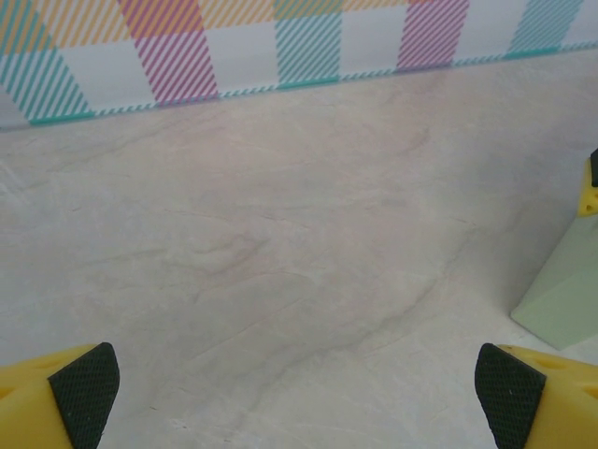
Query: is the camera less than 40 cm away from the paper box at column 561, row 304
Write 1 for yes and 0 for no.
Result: 1
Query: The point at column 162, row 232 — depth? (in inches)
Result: Approximately 14.2 in
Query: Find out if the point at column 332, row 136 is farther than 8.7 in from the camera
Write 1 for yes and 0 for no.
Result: 1
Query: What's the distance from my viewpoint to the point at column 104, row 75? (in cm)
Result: Approximately 46.7 cm
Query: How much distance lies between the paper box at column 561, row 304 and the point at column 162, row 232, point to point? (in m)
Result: Approximately 0.337 m
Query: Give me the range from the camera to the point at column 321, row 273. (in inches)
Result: Approximately 12.9 in
